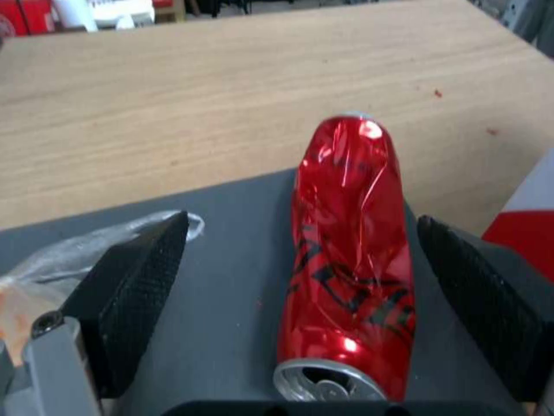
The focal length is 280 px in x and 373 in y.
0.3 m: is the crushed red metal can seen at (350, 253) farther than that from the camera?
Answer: No
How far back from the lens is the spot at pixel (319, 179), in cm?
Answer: 17.3 cm
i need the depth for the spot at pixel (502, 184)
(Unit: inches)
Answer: 9.3 in
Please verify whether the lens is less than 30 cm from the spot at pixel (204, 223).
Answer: Yes
